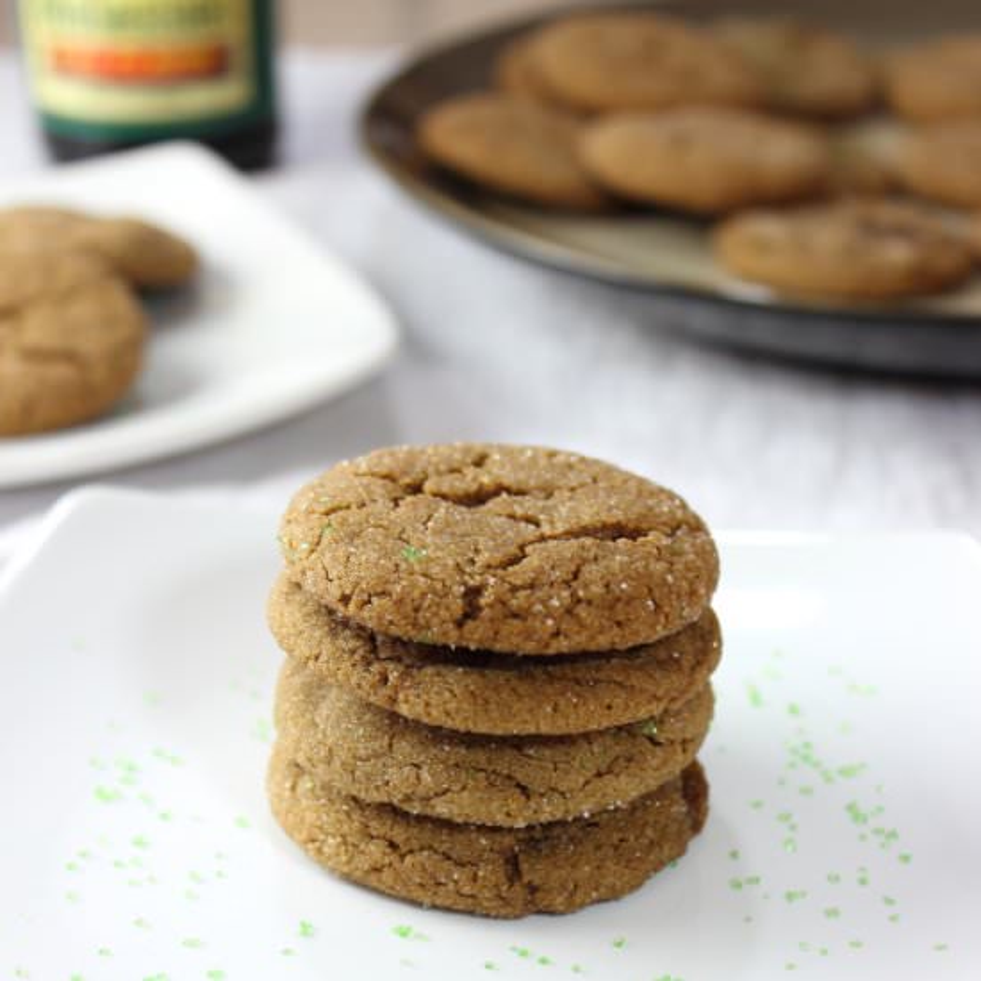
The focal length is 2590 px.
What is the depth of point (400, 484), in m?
0.399
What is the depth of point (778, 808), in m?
0.406
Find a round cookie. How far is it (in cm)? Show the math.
Pixel: (494, 676)
Edges: (277, 641), (701, 687)
Span in pixels = sqrt((701 - 277)^2 + (687 - 641)^2) = 426 px
Actual span ≈ 6.2 cm
Depth = focal length * actual span / span in pixels = 2590 * 6.2 / 426 = 37.7 cm
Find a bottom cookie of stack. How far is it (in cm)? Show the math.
Pixel: (487, 849)
Edges: (284, 828), (680, 853)
Span in pixels = sqrt((680 - 284)^2 + (853 - 828)^2) = 397 px
Actual span ≈ 5.9 cm
Depth = focal length * actual span / span in pixels = 2590 * 5.9 / 397 = 38.5 cm
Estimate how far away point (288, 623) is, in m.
0.388
